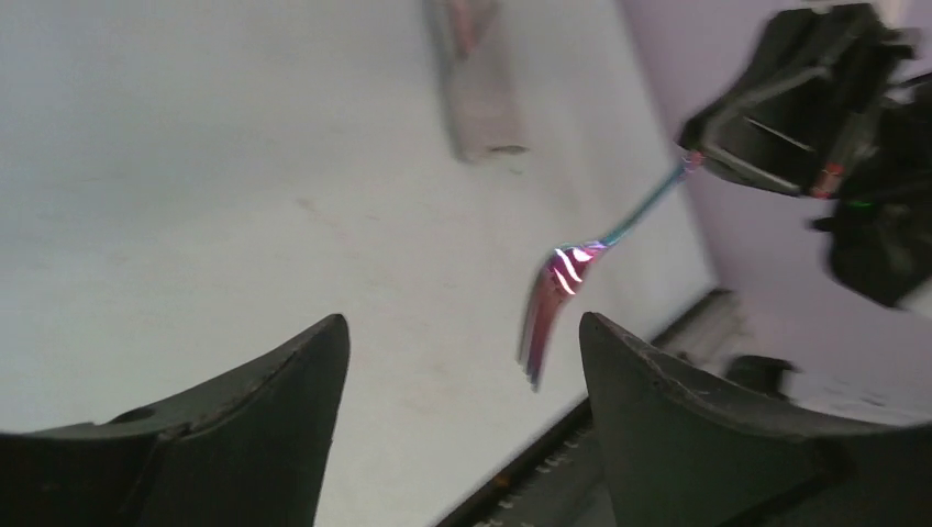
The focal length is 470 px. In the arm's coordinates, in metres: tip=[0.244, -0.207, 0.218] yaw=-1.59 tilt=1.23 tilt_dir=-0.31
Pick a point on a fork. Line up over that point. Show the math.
Fork: at (553, 299)
Spot straight below the gripper: (264, 356)
Error right in the picture: about 0.072 m
Error up in the picture: about 0.018 m
Picture right, in the arm's axes = (cos(yaw), sin(yaw)) = (cos(-1.59), sin(-1.59)) = (-0.019, -1.000)
Picture up, in the arm's axes = (-sin(yaw), cos(yaw)) = (1.000, -0.019)
Move = error right * picture right + error up * picture up = 0.072 * (-0.019, -1.000) + 0.018 * (1.000, -0.019) = (0.017, -0.072) m
Goal = tip + move = (0.244, -0.207) + (0.017, -0.072) = (0.261, -0.279) m
Distance to move = sqrt(0.017^2 + (-0.072)^2) = 0.074 m
Lined up before moving (within 0.02 m)? 0.074 >= 0.02, so no
